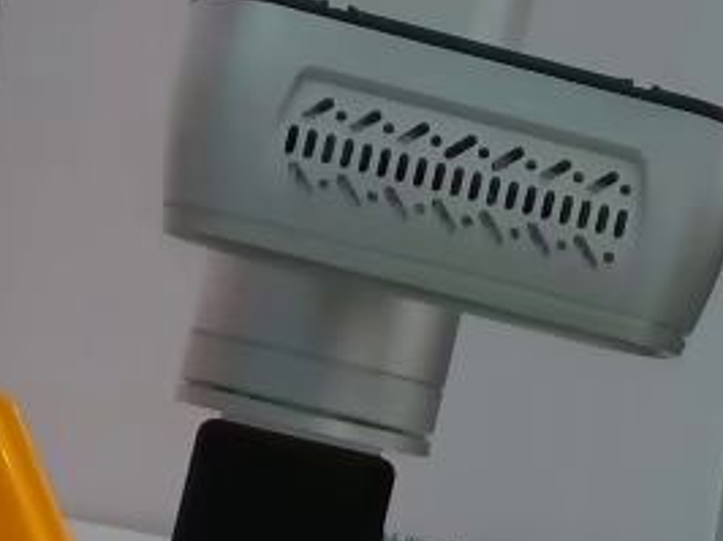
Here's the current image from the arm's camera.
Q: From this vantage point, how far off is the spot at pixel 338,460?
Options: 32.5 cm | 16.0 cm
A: 32.5 cm
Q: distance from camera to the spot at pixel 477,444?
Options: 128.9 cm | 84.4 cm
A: 84.4 cm
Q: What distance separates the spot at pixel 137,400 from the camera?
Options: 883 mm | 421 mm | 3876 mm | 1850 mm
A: 883 mm
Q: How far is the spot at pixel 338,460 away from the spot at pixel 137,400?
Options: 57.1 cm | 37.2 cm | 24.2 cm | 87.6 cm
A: 57.1 cm
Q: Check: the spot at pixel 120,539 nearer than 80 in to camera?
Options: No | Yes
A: Yes
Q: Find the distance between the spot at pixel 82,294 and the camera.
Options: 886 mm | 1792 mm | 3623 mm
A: 886 mm
